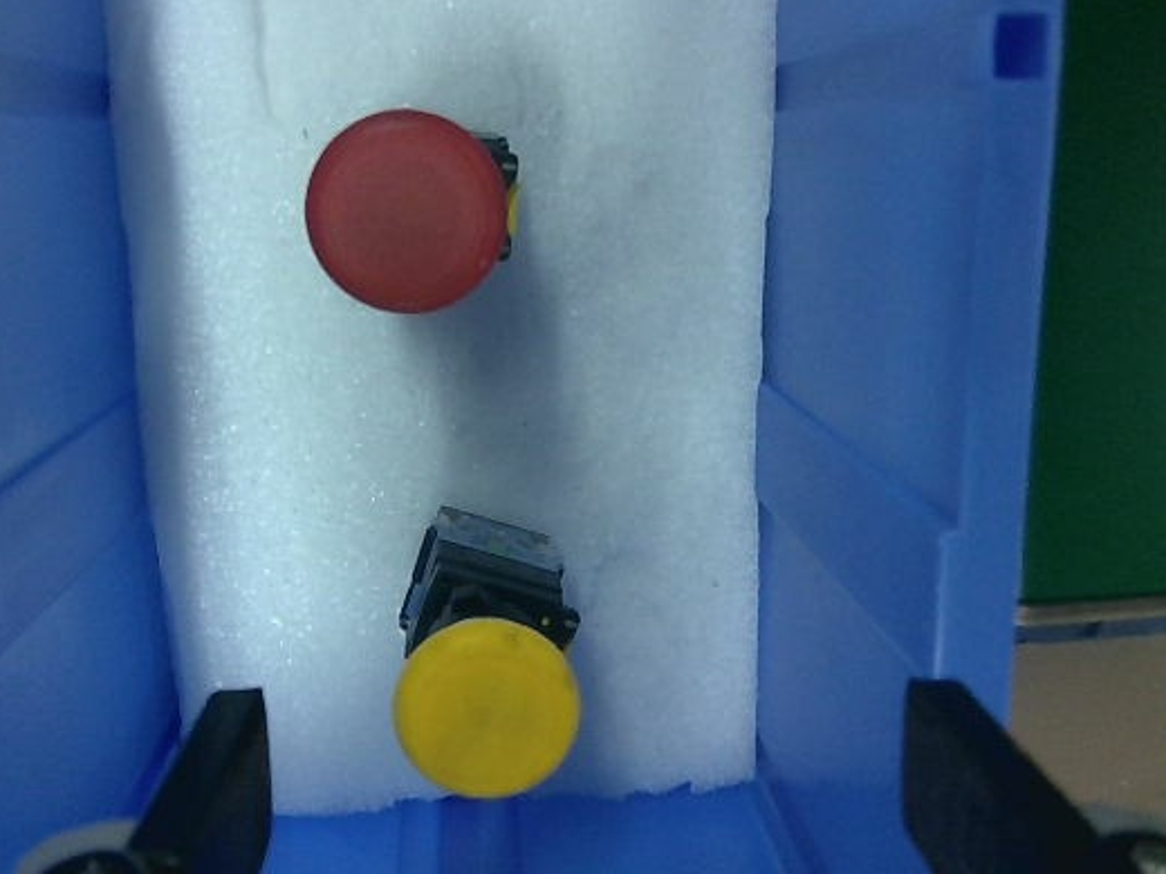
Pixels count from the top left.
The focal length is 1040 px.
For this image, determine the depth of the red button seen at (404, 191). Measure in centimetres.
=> about 19.2 centimetres
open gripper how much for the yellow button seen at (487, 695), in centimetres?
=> about 3.7 centimetres
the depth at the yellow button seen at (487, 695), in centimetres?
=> about 21.0 centimetres
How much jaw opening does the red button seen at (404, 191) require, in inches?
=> about 1.5 inches
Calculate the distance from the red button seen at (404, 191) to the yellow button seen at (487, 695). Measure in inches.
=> about 4.0 inches
